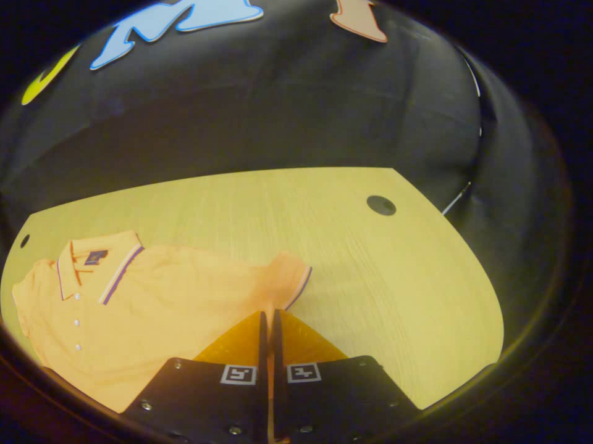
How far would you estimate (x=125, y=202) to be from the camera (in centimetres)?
25.0

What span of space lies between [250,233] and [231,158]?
18.7 centimetres

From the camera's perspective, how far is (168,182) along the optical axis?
303mm

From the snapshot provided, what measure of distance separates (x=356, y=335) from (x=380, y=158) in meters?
0.401

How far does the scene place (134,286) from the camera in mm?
149

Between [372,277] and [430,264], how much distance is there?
0.098m

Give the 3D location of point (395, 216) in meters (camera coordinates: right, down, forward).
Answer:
(0.154, -0.011, 0.278)

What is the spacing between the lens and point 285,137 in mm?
325

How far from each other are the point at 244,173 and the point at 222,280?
0.758 feet

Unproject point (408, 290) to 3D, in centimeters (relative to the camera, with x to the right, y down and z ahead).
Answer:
(12.7, 8.2, 18.2)

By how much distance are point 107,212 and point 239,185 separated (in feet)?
0.831

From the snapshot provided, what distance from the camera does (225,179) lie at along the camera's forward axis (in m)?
0.315

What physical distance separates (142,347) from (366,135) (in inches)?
19.83

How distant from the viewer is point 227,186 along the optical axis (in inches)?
11.77

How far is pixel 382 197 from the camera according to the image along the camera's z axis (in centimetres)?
31.4

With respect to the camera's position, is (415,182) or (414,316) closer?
(414,316)

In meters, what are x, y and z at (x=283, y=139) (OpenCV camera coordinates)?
(-0.018, -0.169, 0.326)

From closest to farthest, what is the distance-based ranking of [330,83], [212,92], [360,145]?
[212,92] → [330,83] → [360,145]

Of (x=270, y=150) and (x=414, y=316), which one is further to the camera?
(x=270, y=150)

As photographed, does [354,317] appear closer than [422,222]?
Yes

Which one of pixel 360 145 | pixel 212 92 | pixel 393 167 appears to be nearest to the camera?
pixel 212 92

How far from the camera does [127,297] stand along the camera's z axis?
13.7cm

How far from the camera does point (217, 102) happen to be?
24.5 cm
